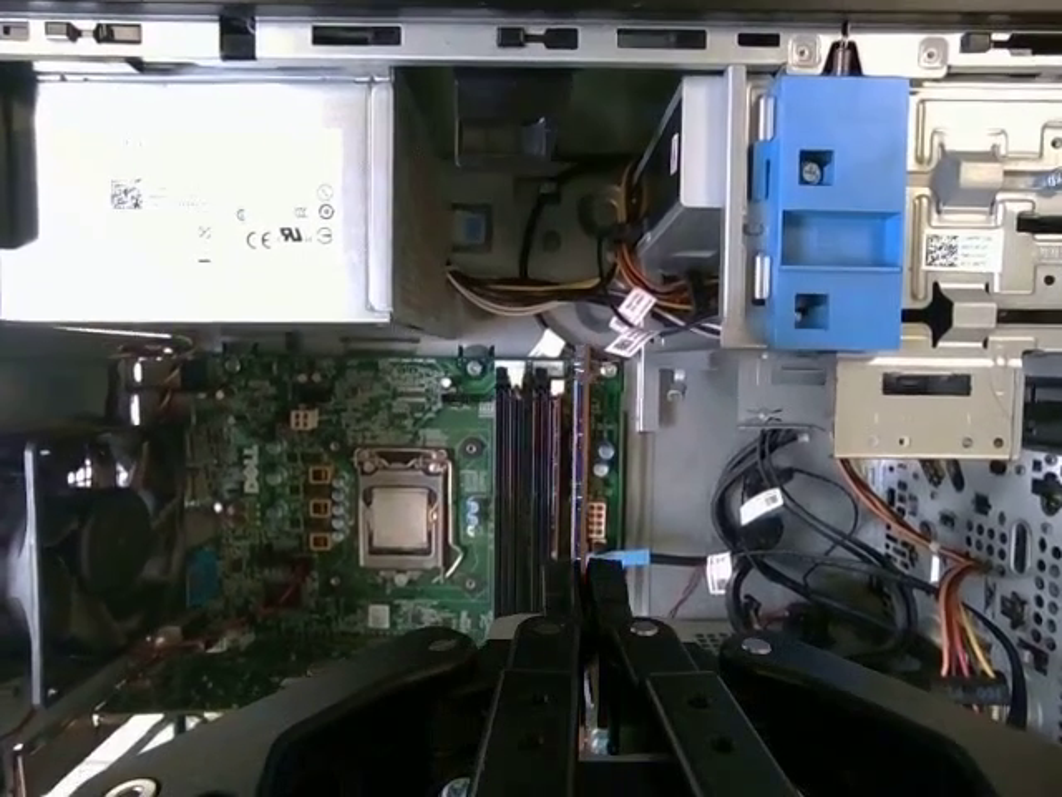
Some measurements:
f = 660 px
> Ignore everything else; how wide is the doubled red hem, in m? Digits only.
not in frame
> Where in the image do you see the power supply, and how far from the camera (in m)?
<185, 200>, 0.210 m
